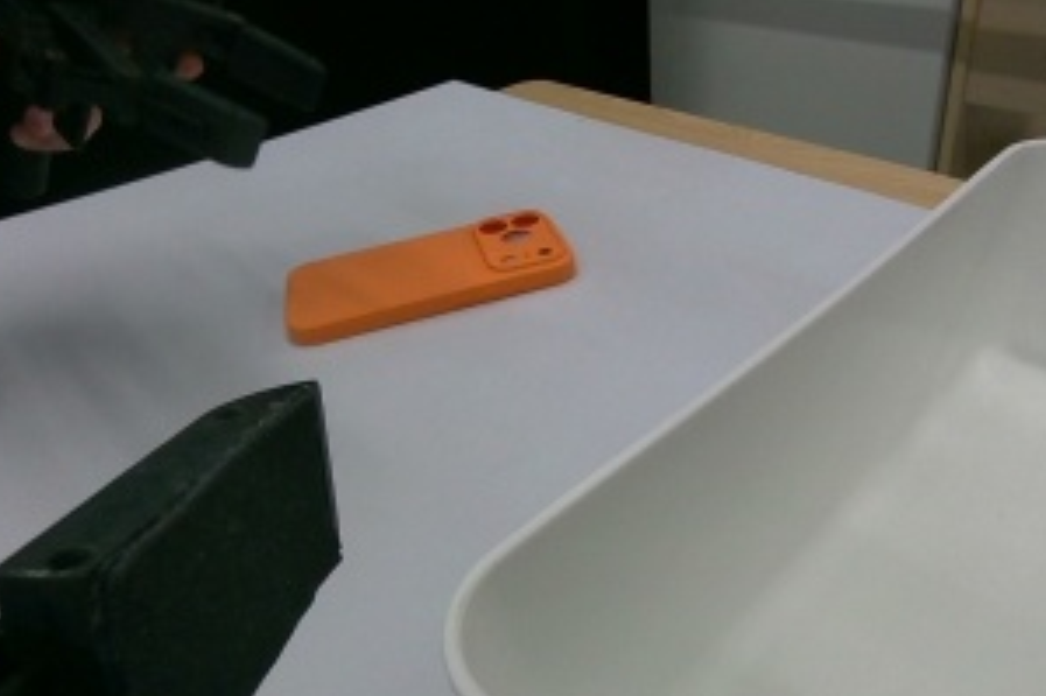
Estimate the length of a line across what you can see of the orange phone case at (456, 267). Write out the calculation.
Physical size ≈ 14.7 cm
Endpoints: (285, 311), (563, 241)
Size in pixels = √((563 − 285)² + (311 − 241)²) = 287 px
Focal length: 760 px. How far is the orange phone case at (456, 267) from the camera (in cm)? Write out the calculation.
Depth = focal length × physical size ÷ size in pixels = 760 × 14.7 ÷ 287 = 38.9 cm
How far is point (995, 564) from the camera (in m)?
0.237
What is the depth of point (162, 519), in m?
0.062
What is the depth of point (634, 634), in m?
0.183
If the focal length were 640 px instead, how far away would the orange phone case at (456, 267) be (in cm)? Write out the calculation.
Depth = focal length × physical size ÷ size in pixels = 640 × 14.7 ÷ 287 = 32.8 cm
